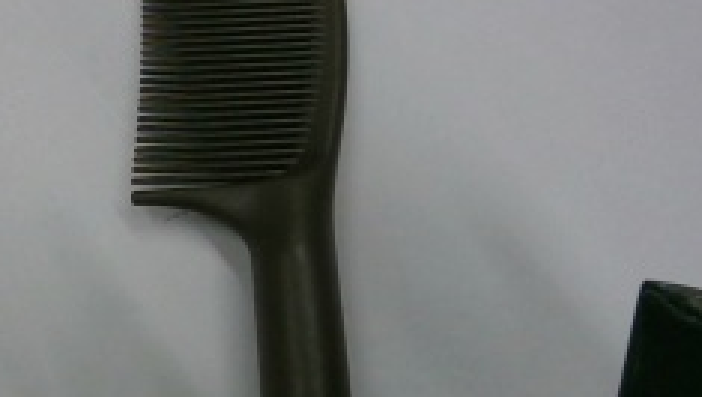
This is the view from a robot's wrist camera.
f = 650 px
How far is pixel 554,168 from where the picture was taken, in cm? 17.7cm
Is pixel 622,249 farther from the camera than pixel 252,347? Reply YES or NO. YES
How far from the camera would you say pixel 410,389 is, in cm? 14.9cm
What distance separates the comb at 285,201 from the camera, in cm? 14.4cm
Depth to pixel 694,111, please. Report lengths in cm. 19.3cm
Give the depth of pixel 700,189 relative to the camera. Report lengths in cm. 18.5cm
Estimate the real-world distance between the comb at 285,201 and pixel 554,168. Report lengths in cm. 7.4cm
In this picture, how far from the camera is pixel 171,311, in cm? 14.2cm
